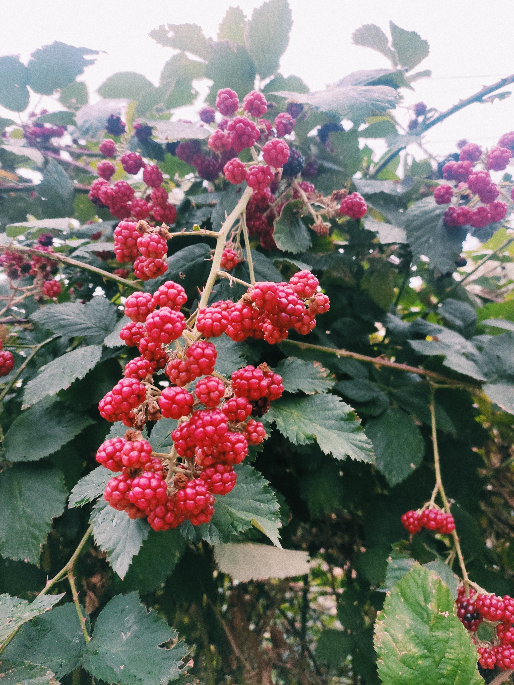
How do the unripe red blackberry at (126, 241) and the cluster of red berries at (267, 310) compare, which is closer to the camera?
The cluster of red berries

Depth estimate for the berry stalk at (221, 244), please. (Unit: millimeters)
201 millimeters

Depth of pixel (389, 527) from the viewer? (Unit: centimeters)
30.3 centimeters

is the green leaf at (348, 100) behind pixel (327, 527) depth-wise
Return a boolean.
False

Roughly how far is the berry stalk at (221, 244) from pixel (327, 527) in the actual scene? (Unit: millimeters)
263 millimeters

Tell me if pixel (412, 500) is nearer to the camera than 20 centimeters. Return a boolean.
False

